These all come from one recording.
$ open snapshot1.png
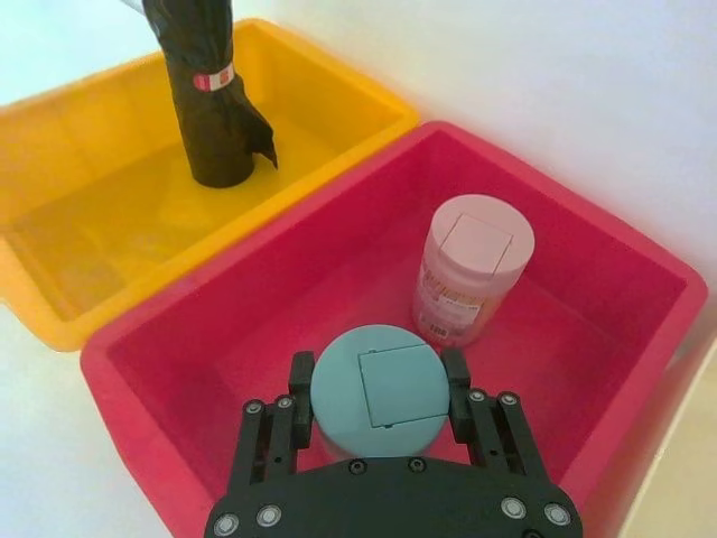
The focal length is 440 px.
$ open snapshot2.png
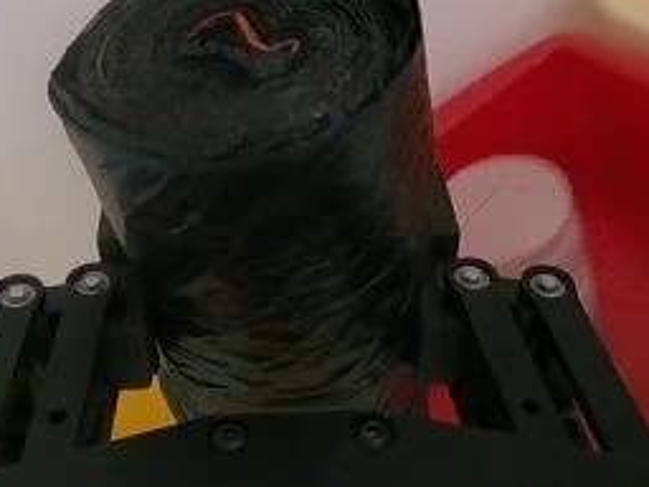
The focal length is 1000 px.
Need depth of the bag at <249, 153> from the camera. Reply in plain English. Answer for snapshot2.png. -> Depth: 13.3 cm.
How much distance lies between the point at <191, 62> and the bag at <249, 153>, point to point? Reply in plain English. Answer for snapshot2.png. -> That's roughly 1.9 cm.
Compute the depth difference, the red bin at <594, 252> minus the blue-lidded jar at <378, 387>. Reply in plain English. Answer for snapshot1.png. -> Depth difference is 10.1 cm.
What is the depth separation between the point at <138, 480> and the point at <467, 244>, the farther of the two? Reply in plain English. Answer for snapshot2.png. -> I'd say 22.0 cm.
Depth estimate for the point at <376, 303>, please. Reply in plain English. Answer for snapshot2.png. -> The camera is 15.9 cm from the point at <376, 303>.
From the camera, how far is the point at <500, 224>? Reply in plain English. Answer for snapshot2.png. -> I'd say 34.1 cm.
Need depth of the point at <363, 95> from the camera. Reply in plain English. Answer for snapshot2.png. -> Maybe 13.7 cm.
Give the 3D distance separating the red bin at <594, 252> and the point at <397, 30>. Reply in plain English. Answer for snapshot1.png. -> Close to 18.8 cm.
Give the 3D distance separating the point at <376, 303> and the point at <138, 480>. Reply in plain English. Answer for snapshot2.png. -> roughly 5.2 cm
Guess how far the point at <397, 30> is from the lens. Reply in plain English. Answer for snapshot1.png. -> Around 28.9 cm.
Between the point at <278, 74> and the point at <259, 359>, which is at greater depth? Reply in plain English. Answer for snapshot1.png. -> I'd go with the point at <278, 74>.
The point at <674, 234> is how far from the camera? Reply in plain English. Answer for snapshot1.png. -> That's 24.2 cm.
